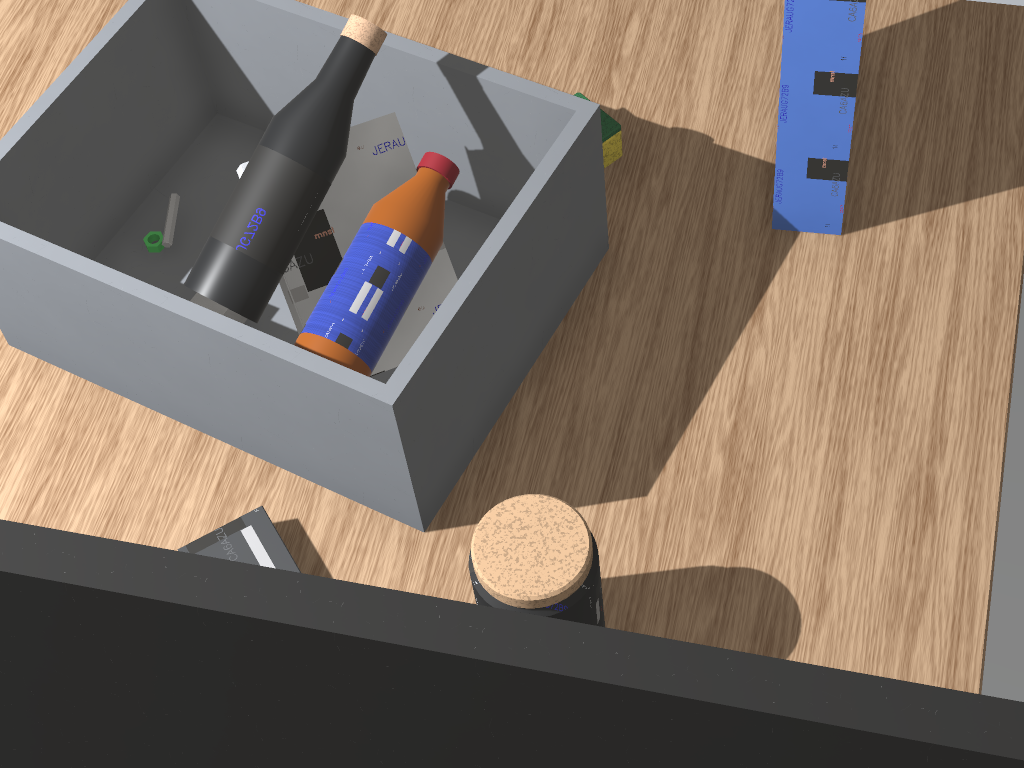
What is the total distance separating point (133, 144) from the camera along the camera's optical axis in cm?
147.1

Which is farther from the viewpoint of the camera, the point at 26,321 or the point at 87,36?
the point at 87,36

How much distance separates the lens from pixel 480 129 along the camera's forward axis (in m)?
1.383

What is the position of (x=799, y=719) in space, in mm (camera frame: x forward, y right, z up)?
(569, 93, -109)

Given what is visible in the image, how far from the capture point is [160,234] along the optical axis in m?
1.480

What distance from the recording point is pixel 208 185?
59.78 inches

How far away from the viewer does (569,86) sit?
155.3 cm

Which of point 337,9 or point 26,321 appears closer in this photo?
point 26,321

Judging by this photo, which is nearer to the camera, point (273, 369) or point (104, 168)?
point (273, 369)

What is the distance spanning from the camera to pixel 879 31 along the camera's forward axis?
61.37 inches

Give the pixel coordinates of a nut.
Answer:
[153, 238]

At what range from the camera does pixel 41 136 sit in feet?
4.458

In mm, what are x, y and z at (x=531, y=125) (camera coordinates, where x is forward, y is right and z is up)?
(1346, 15, 199)

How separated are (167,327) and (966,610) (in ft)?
1.970

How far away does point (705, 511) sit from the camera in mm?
1295

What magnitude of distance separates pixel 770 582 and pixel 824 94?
36.4 cm

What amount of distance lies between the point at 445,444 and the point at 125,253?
1.241 feet

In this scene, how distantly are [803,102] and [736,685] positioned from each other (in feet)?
2.665
